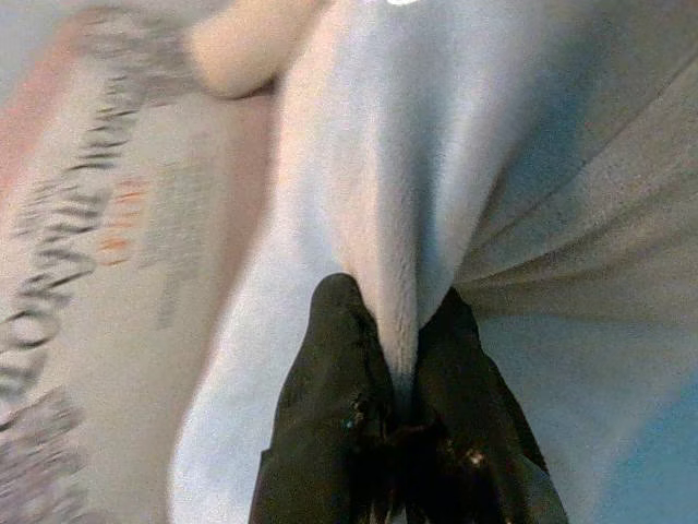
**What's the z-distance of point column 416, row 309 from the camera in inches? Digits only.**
2.6

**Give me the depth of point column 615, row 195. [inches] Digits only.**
2.9

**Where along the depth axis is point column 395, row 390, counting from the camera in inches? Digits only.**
2.6

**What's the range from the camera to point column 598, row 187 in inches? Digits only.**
2.8

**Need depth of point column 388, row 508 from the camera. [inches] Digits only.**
2.4

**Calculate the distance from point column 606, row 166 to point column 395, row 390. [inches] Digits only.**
1.9

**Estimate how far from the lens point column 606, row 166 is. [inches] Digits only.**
2.8

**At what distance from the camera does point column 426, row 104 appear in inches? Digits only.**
2.7

